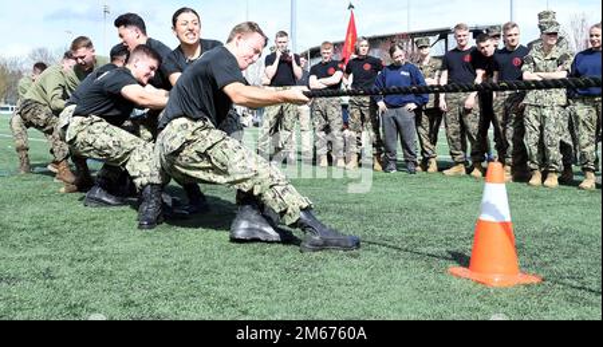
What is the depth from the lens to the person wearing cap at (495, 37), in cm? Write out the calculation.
Opposite edges: (495, 25), (495, 48)
True span parallel to the image plane: about 33.0 cm
Span in pixels = 48 - 25 = 23 px
Focal length: about 650 px
Distance = focal length * true span / span in pixels = 650 * 33.0 / 23 = 932.6 cm
